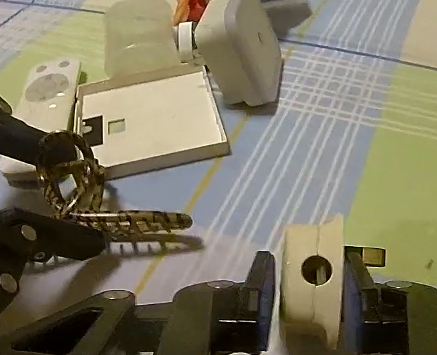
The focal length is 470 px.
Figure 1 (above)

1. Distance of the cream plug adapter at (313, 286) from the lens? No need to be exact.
13cm or so.
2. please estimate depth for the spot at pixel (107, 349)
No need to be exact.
Estimated at 8cm.
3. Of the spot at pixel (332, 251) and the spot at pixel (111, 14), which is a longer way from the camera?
The spot at pixel (111, 14) is farther.
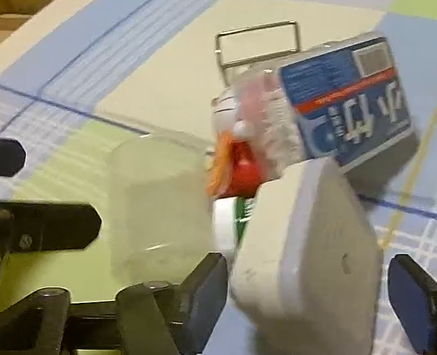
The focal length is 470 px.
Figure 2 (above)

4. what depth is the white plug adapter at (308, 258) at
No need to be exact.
15cm from the camera.
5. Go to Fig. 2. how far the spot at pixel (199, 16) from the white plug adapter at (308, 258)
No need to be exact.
29cm or so.
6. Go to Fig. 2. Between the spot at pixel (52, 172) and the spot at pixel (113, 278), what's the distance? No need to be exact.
roughly 10cm
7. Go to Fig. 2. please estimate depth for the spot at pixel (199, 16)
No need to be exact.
About 39cm from the camera.
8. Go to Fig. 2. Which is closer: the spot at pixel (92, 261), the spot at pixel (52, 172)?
Looks like the spot at pixel (92, 261).
